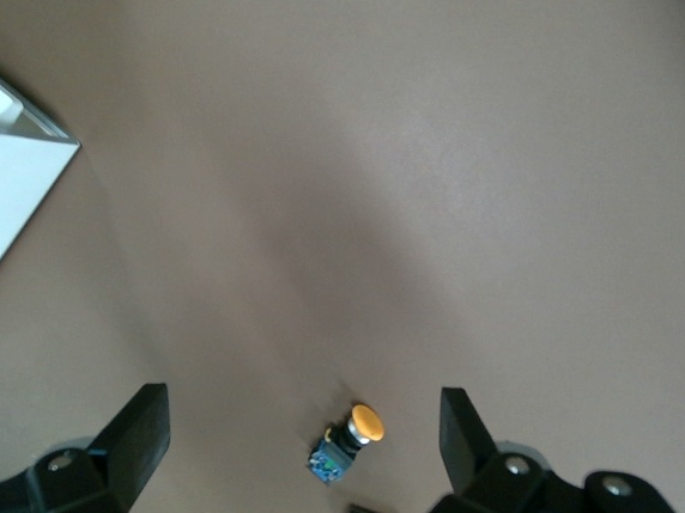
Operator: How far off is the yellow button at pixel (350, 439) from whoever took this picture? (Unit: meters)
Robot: The yellow button at pixel (350, 439) sits about 0.454m away.
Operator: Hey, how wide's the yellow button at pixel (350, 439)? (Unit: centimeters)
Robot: I'd say 3.8cm.
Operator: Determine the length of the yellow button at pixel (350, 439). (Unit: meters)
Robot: Maybe 0.086m.
